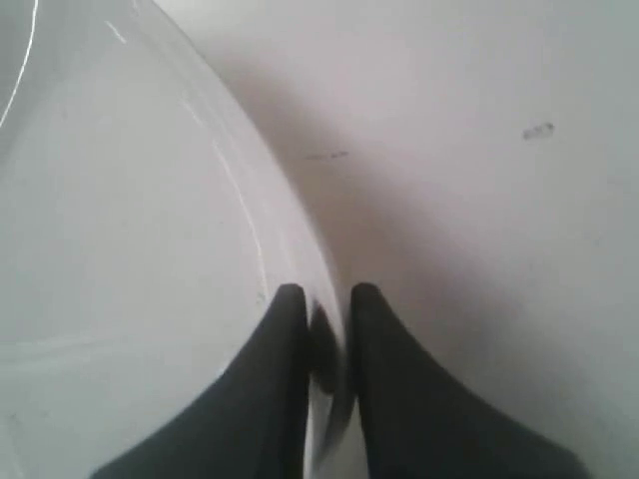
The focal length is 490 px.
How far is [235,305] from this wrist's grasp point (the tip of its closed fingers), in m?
0.04

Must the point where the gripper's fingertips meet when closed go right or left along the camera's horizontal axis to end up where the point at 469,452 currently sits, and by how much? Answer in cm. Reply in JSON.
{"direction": "right", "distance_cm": 2.1}

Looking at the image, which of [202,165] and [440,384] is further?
[202,165]

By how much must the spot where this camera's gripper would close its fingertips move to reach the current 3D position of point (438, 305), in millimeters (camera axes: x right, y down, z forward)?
(37, -6, 31)

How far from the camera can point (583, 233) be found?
0.13 meters

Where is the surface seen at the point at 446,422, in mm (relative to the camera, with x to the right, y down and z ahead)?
(19, 30, 73)

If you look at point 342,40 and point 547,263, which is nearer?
point 547,263

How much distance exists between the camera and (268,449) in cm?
7.1

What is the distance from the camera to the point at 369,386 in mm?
85

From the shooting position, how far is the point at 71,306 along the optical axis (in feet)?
0.57

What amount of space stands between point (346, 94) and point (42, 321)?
0.14 meters

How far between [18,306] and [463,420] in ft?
0.56

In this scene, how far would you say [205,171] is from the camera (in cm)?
16.3

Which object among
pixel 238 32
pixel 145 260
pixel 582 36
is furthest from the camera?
pixel 238 32

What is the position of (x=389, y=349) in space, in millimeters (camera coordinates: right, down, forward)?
(14, 25, 95)

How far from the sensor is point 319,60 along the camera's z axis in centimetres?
18.1

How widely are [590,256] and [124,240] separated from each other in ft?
0.47

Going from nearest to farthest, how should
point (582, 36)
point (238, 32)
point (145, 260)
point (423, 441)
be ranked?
point (423, 441) < point (582, 36) < point (145, 260) < point (238, 32)

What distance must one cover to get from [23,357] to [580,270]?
18.6cm

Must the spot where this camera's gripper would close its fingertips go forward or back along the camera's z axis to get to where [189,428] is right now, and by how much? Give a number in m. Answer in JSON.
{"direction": "back", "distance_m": 0.051}

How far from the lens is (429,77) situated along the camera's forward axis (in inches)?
6.27

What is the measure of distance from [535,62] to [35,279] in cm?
18.2

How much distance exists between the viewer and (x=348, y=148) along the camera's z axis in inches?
6.75

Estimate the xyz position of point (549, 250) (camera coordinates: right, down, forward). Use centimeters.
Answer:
(6.4, 0.8, 13.7)

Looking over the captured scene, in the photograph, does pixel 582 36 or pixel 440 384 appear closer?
pixel 440 384

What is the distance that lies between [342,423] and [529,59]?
0.365ft

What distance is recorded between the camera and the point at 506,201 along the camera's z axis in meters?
0.14
